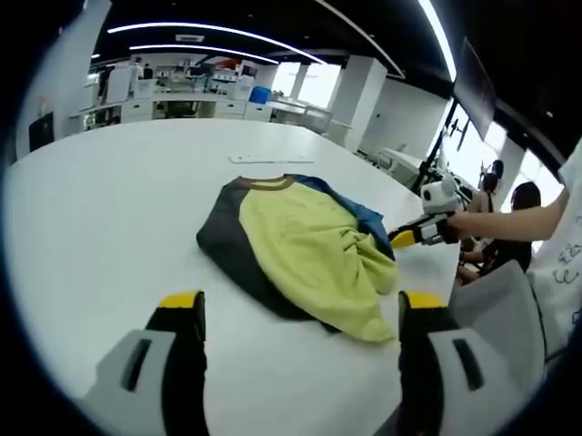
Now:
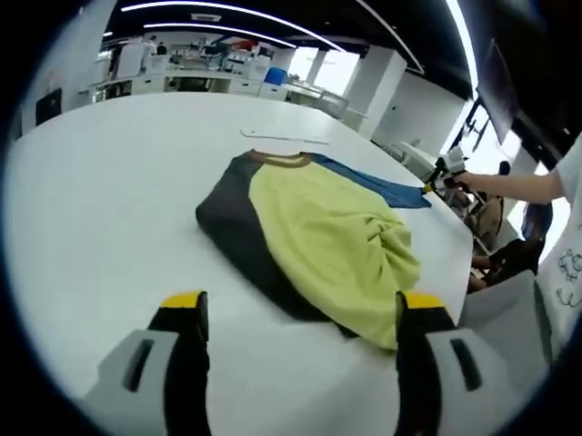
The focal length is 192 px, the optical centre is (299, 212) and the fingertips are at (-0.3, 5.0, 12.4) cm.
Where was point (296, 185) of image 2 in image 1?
[280, 206]
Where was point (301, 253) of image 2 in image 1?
[286, 265]
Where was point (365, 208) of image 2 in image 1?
[342, 222]
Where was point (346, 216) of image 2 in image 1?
[324, 231]
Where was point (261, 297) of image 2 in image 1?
[255, 303]
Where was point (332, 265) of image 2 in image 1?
[314, 273]
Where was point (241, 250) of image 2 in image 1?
[235, 266]
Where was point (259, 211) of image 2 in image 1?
[249, 232]
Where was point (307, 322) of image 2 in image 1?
[295, 321]
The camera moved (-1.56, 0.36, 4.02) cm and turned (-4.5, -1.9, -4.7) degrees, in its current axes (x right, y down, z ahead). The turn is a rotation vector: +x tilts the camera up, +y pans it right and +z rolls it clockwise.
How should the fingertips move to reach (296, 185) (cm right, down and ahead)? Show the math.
Same point in image 1: (280, 206)
Lens distortion: small
Without the rotation = (280, 206) rotated by (4.5, 1.9, 4.7) degrees = (287, 190)
Disparity in x = 287 - 296 = -9 px, too small to triangulate
Depth ~ 31.4 cm
Right of the camera = (x - centre x) * depth / focal length = (296 - 299) * 31.4 / 192 = -0.5 cm
Down from the camera = (y - centre y) * depth / focal length = (185 - 212) * 31.4 / 192 = -4.4 cm
Offset = (right, down, depth) - fingertips = (-0.5, -4.4, 31.4) - (-0.3, 5.0, 12.4) = (-0.2, -9.4, 19.0) cm
Between the fingers? no
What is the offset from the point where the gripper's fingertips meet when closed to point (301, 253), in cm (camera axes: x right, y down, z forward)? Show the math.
Same point in image 1: (286, 265)
Lens distortion: too large to triangulate
Depth ~ 19.9 cm
Right of the camera = (x - centre x) * depth / focal length = (301 - 299) * 19.9 / 192 = 0.2 cm
Down from the camera = (y - centre y) * depth / focal length = (253 - 212) * 19.9 / 192 = 4.2 cm
Offset = (right, down, depth) - fingertips = (0.2, 4.2, 19.9) - (-0.3, 5.0, 12.4) = (0.5, -0.8, 7.5) cm
Between the fingers? no
